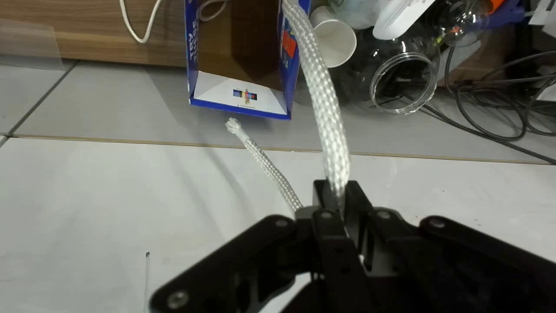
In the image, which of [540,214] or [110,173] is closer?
[110,173]

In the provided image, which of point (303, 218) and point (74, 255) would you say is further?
point (74, 255)

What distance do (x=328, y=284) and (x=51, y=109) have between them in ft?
2.104

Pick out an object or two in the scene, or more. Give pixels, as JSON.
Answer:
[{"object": "string", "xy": [323, 100]}, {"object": "clear jar", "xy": [404, 86]}]

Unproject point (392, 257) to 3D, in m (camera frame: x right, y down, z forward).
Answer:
(0.036, 0.032, 0.101)

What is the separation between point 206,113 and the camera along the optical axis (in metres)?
0.616

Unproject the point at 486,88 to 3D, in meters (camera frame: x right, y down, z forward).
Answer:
(0.499, -0.169, 0.769)

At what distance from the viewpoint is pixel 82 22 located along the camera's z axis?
620 mm

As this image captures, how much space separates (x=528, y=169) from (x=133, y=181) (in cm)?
72.1

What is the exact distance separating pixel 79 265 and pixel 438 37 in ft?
2.270

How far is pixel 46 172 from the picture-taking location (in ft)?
1.482

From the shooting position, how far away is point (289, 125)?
62.8 centimetres

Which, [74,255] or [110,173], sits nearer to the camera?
[74,255]

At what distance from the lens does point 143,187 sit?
0.456 m

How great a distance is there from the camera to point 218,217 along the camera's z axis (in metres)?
0.434

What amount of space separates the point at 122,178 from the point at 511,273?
1.551 feet

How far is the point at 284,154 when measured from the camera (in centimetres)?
56.0

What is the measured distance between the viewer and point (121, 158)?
493 mm
